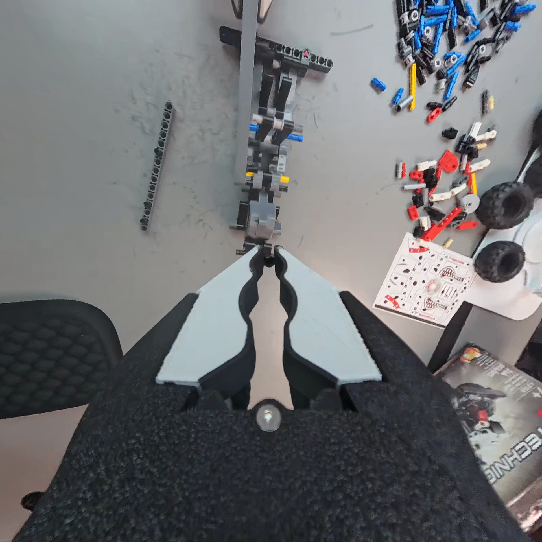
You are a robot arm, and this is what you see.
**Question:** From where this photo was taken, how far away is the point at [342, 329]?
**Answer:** 7.9 centimeters, roughly.

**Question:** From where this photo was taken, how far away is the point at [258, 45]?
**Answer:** 19.4 centimeters, roughly.

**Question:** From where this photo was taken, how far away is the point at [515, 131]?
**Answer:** 27.3 centimeters, roughly.

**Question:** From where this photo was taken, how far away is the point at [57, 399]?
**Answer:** 24.7 centimeters, roughly.

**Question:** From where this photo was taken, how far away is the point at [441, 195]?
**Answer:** 27.4 centimeters, roughly.

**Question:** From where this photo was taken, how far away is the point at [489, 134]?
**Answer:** 26.1 centimeters, roughly.

